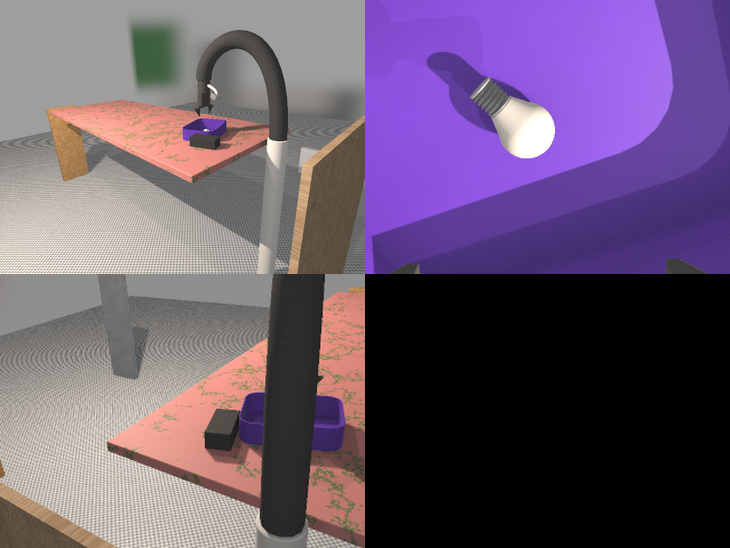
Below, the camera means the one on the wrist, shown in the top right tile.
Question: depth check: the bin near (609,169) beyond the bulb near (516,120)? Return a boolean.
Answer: True

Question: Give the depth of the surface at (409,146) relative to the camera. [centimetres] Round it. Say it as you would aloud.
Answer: Twenty-one centimetres

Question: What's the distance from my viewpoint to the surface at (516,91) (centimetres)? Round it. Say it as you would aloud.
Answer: Twenty centimetres

